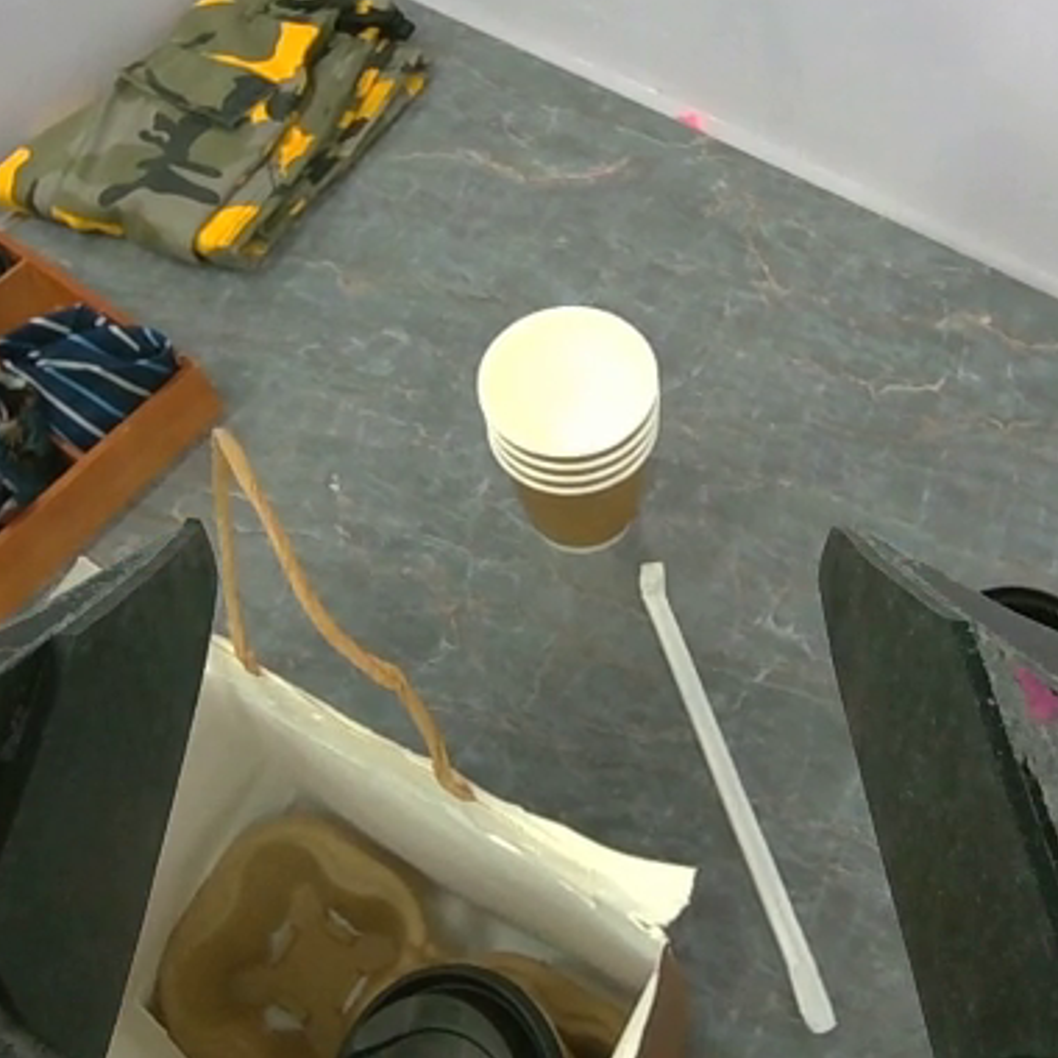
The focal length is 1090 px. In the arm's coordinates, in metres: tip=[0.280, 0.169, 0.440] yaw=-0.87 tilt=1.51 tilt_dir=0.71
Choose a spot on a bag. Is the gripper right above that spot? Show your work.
Bag: at (599, 886)
Where the gripper would land: (575, 874)
Offset right in the image: about 0.006 m
Offset up in the image: about -0.002 m
Image right, in the arm's axes = (cos(yaw), sin(yaw)) = (cos(-0.87), sin(-0.87)) = (0.645, -0.764)
Image up, in the arm's axes = (-sin(yaw), cos(yaw)) = (0.764, 0.645)
Move = offset right * image right + offset up * image up = 0.006 * (0.645, -0.764) + (-0.002) * (0.764, 0.645) = (0.002, -0.006) m
New position = tip + move = (0.280, 0.169) + (0.002, -0.006) = (0.282, 0.163) m
Distance to move = sqrt(0.002^2 + (-0.006)^2) = 0.006 m
Lined up (within 0.02 m)? 0.006 < 0.02, so yes
